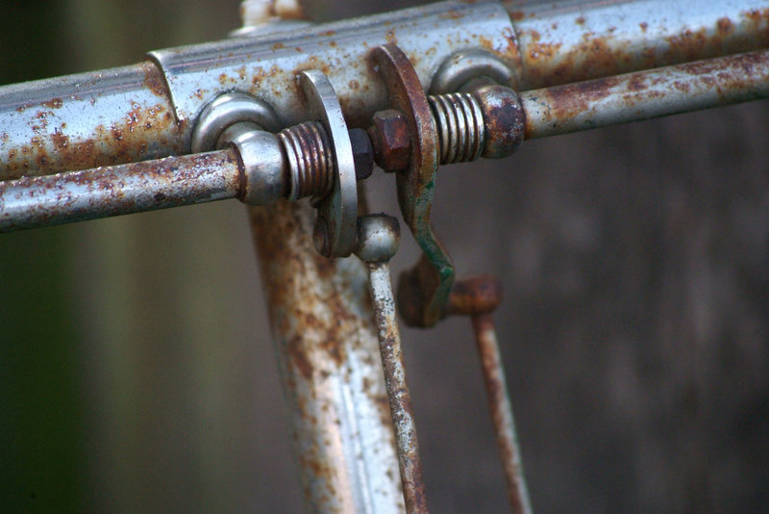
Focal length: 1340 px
Question: I want to know how far the hexagonal nut at (390, 140) is from the camera. Roughly is fine.
Answer: Somewhere near 31 cm.

